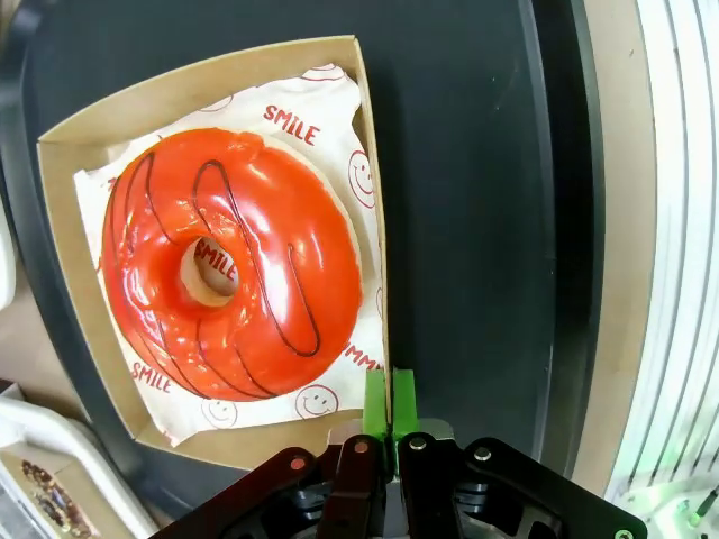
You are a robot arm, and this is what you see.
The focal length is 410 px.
Prompt: Please compute the straight-line distance between the black tray at (473, 202) and the cardboard box at (371, 146). Measure in metres.
Response: 0.045m

Prompt: Is the point at (79, 384) less than 0.5m from the camera?
Response: Yes

Prompt: Seen from the camera, which is farther off, the cardboard box at (371, 146) or the black tray at (473, 202)?
Response: The black tray

Prompt: Estimate depth: the point at (607, 155). Measure in metres.
Response: 0.112m

Prompt: closest to cam between the point at (648, 392) and the point at (584, 314)?
Response: The point at (584, 314)

Prompt: Say the depth of the point at (307, 348). Measure in metres.
Response: 0.116m

